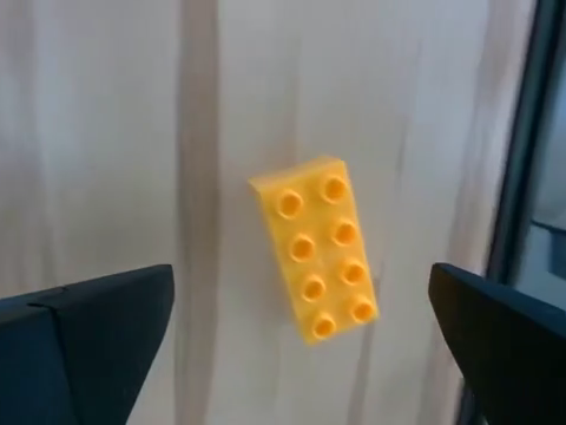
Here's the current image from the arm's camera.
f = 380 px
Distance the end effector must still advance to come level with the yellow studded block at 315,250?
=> Looks like 0.023 m.
